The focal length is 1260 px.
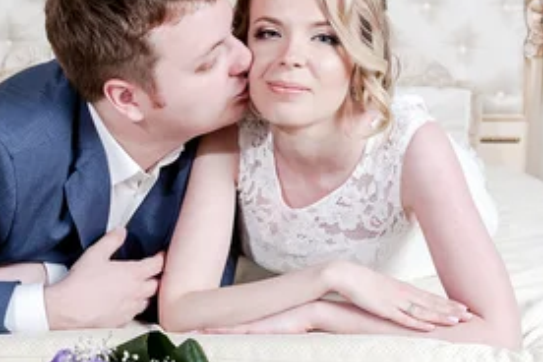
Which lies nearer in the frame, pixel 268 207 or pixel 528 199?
pixel 268 207

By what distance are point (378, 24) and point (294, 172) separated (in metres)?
0.35

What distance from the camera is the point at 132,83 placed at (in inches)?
83.2

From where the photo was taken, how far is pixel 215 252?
7.37 ft

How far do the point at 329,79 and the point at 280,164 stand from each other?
28 centimetres

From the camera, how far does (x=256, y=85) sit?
7.04 feet

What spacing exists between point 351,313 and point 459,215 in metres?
0.24

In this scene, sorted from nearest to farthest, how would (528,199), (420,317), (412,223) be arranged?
(420,317) → (412,223) → (528,199)

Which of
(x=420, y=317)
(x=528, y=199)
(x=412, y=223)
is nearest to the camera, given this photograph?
(x=420, y=317)

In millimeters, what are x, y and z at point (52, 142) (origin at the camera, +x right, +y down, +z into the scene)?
(-369, -65, 2105)

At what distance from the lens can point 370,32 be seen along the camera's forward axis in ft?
7.08

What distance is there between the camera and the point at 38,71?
7.43 feet

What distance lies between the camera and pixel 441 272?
6.87ft

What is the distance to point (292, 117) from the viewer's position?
6.97ft

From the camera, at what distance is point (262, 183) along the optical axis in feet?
7.70

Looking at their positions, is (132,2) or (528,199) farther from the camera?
(528,199)

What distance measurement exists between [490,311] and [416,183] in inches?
10.7

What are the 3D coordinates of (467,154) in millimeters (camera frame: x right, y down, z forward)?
(468, -63, 3078)

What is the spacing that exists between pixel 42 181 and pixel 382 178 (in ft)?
2.01

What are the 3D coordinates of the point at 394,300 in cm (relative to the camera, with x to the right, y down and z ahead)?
(20, 19, 205)

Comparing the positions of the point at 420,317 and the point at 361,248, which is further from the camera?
the point at 361,248

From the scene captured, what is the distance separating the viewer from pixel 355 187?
2.32m

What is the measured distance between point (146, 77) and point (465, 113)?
7.04 feet
